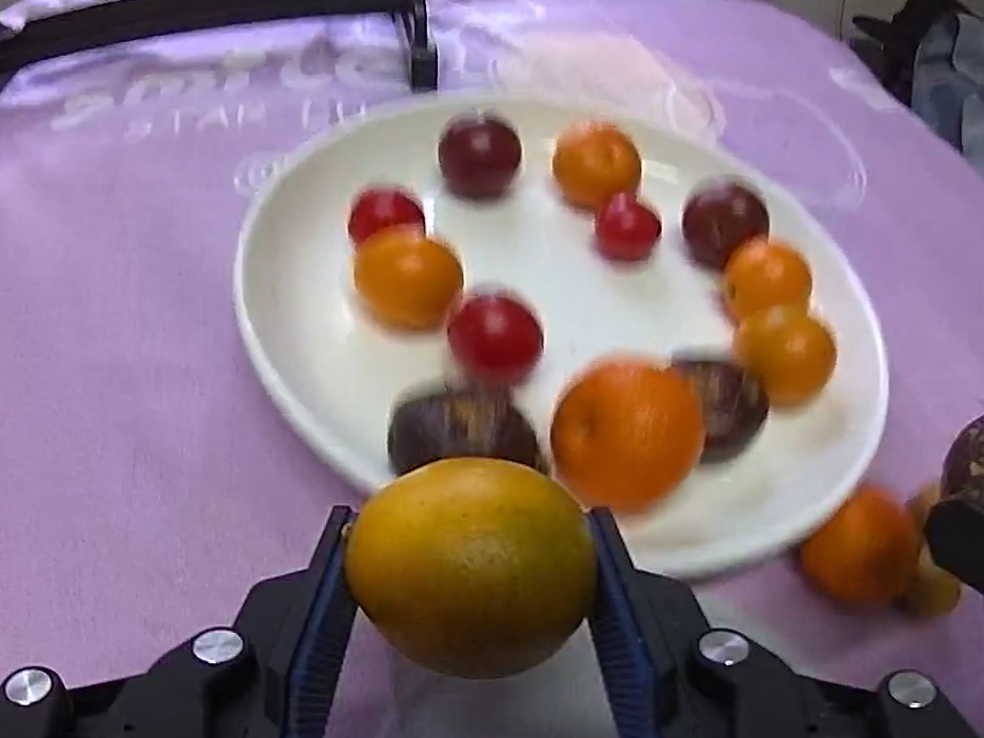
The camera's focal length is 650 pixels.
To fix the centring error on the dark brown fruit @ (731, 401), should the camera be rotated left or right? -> Right.
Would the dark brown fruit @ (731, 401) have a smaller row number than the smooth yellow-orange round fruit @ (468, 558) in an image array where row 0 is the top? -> Yes.
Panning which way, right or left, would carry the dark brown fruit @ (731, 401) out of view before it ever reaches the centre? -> Left.
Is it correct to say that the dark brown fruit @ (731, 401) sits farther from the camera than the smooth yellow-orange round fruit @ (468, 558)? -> Yes.
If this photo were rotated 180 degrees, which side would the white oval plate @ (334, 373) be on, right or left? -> Right.
